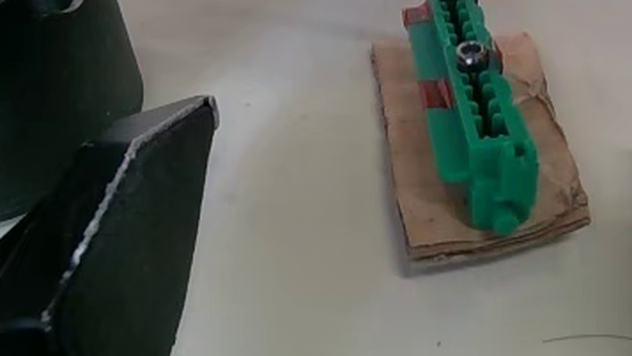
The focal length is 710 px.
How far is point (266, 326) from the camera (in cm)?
9.3
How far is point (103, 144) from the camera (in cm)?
7.9
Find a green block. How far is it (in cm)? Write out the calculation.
Position in the image: (478, 131)
Opposite edges: (427, 125), (510, 93)
Apparent size = sqrt((510 - 427)^2 + (125 - 93)^2) = 89 px
Physical size ≈ 1.3 cm
Distance = focal length * physical size / apparent size = 710 * 1.3 / 89 = 10.4 cm
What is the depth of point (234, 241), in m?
0.102
